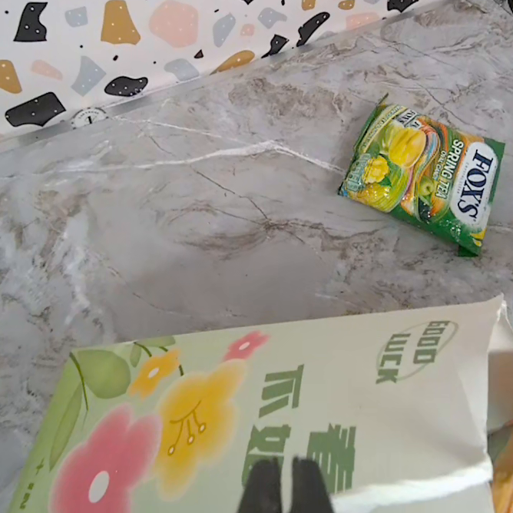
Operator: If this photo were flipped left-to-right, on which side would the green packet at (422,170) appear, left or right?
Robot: left
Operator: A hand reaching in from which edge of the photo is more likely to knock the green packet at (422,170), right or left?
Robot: right
